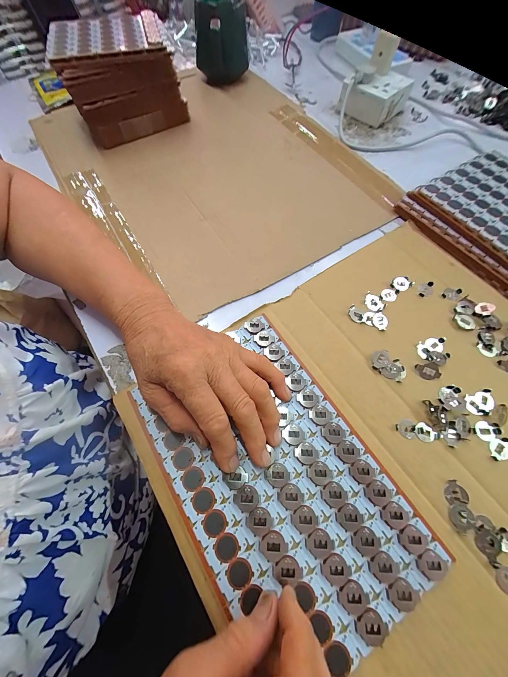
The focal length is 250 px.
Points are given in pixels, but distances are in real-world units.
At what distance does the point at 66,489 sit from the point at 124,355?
0.122 metres

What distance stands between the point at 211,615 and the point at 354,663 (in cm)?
9.8

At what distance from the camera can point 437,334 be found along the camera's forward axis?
0.874 feet

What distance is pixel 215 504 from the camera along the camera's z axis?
201 millimetres

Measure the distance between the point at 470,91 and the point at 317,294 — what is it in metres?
0.579

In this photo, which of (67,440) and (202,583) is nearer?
(202,583)

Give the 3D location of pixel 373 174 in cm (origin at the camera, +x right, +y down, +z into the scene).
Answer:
(18.3, -25.2, 38.6)

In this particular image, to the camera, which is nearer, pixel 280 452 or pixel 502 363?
pixel 280 452

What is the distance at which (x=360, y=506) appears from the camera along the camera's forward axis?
200mm

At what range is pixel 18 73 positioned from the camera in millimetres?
508

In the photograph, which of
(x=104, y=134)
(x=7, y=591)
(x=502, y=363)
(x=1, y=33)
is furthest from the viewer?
(x=1, y=33)

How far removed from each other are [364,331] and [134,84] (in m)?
0.457

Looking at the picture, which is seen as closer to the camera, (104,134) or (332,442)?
(332,442)

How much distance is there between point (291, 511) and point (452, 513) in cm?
12.7

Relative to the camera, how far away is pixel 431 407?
233 mm

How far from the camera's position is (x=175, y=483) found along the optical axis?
20.7 centimetres

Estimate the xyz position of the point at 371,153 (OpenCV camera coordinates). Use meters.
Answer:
(0.188, -0.296, 0.403)

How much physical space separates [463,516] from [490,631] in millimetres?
66

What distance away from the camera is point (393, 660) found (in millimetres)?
167

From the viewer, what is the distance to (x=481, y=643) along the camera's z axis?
6.71 inches

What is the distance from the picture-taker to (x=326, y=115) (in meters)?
0.440

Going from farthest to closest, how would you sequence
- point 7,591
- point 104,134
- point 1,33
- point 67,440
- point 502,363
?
point 1,33, point 104,134, point 502,363, point 67,440, point 7,591

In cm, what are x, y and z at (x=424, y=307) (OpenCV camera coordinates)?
(19.1, -3.5, 28.2)
